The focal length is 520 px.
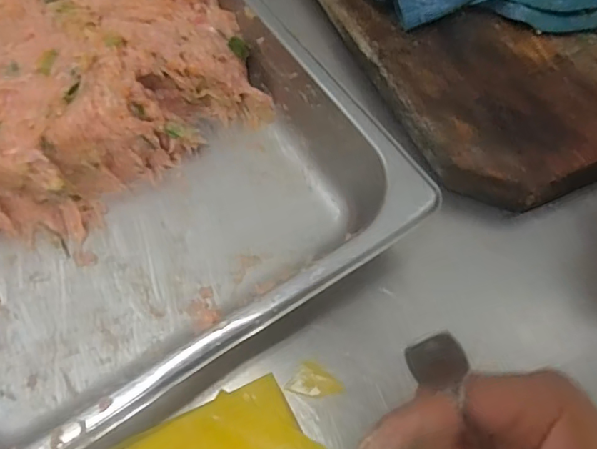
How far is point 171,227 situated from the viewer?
364 mm

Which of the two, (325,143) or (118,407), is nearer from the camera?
(118,407)

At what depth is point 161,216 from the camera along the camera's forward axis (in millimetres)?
367

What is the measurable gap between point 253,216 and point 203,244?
0.131ft

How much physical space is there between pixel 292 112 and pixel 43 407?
247mm

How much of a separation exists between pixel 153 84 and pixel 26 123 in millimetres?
88

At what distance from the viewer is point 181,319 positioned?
33.4 cm

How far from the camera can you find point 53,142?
1.095 feet

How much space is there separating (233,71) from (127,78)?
76 millimetres

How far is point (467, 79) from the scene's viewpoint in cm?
37.4

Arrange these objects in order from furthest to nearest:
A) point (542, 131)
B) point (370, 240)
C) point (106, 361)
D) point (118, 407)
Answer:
1. point (542, 131)
2. point (106, 361)
3. point (370, 240)
4. point (118, 407)

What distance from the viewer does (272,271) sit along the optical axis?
34.6 centimetres

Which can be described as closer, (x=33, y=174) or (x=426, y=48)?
(x=33, y=174)

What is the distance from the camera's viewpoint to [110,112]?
33.7 cm

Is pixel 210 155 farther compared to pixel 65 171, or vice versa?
pixel 210 155

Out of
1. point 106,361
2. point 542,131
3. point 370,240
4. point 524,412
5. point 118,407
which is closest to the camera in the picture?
point 524,412

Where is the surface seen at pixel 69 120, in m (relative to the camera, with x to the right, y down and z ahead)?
(-0.148, -0.068, 0.332)

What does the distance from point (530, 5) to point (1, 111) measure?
1.271 ft

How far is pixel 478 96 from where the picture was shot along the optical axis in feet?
1.211

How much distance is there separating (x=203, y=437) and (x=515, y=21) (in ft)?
1.204

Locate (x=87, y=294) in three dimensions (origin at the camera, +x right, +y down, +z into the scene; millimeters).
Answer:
(-138, 44, 343)

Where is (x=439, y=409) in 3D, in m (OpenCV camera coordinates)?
(0.054, 0.070, 0.205)

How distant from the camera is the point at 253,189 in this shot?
0.377m
